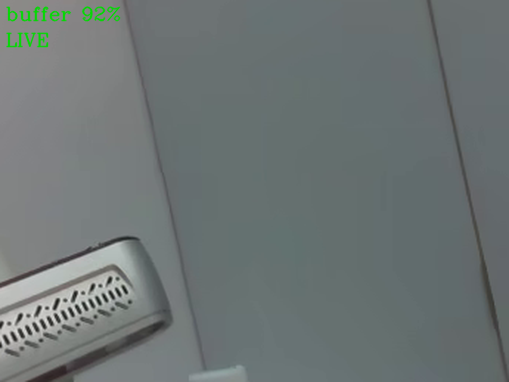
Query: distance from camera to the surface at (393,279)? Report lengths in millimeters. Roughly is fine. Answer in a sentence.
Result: The surface at (393,279) appears at a camera distance of 730mm.
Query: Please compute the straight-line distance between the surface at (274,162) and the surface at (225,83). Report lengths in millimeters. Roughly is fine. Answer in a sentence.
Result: A string stretched from the surface at (274,162) to the surface at (225,83) would measure 102mm.
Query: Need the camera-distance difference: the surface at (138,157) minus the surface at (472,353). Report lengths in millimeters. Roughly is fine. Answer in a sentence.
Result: The front-to-back separation from the surface at (472,353) back to the surface at (138,157) is 307mm.
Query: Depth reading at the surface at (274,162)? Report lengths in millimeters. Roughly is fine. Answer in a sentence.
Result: Relative to the camera, the surface at (274,162) sits at a depth of 833mm.
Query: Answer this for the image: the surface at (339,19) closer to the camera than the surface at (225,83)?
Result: Yes.
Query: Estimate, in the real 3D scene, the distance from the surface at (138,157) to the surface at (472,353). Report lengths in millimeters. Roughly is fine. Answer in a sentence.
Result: The 3D distance between the surface at (138,157) and the surface at (472,353) comes to 454mm.
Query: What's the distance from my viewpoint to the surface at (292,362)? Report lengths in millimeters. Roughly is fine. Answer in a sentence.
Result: The surface at (292,362) sits 847mm from the camera.
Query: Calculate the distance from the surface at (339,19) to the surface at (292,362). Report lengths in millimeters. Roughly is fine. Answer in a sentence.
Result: Measured in 3D, the distance from the surface at (339,19) to the surface at (292,362) is 323mm.
